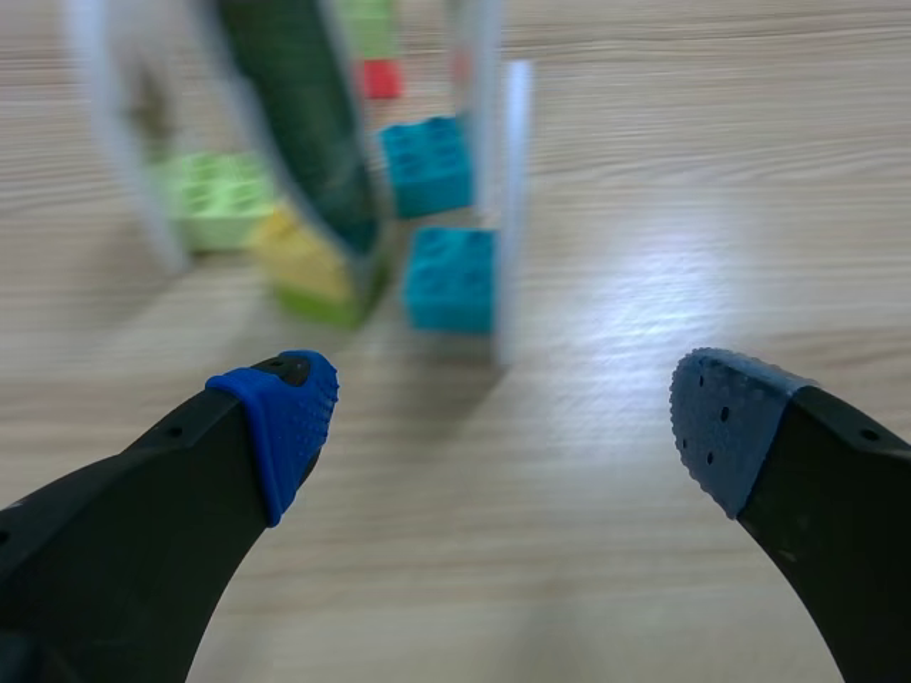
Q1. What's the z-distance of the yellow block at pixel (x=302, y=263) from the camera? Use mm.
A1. It's about 187 mm away.

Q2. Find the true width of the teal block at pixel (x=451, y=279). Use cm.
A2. Approximately 3.1 cm.

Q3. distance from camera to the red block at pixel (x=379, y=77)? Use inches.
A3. I'd say 10.1 in.

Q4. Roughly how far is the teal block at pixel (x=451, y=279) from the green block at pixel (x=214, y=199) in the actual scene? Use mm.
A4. ~97 mm

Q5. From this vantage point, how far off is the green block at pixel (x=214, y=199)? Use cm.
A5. I'd estimate 21.0 cm.

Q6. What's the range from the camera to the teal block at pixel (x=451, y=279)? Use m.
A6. Roughly 0.195 m.

